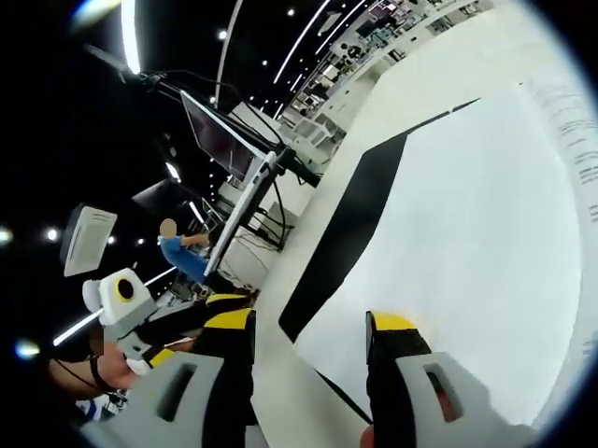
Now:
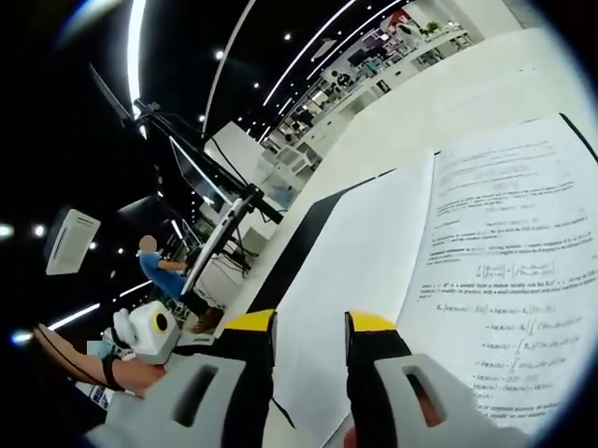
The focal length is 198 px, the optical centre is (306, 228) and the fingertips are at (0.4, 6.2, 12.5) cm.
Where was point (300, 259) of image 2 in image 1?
[371, 211]
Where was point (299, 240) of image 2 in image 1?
[359, 192]
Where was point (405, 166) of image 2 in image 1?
[487, 96]
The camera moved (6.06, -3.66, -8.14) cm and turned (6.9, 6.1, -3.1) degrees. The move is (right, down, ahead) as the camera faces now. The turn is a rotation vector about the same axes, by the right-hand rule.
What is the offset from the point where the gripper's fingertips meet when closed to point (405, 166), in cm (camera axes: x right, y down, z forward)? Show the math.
Match in image 1: (487, 96)
Lens distortion: too large to triangulate
Depth ≈ 22.8 cm
Right of the camera ≈ 12.9 cm
Down from the camera ≈ -8.2 cm
From the fingertips = (right, down, depth) - fingertips = (12.9, -8.2, 22.8) - (0.4, 6.2, 12.5) = (12.5, -14.4, 10.3) cm
Is that point where the fingertips would close? no
